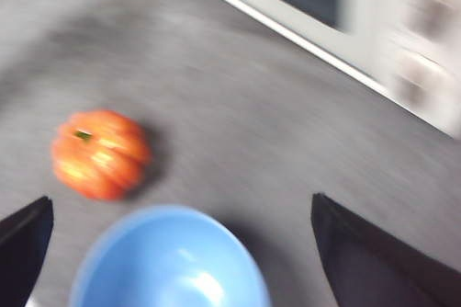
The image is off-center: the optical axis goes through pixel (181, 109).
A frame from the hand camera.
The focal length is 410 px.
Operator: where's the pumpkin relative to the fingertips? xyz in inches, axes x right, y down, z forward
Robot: (-2.8, 0.4, 9.5)
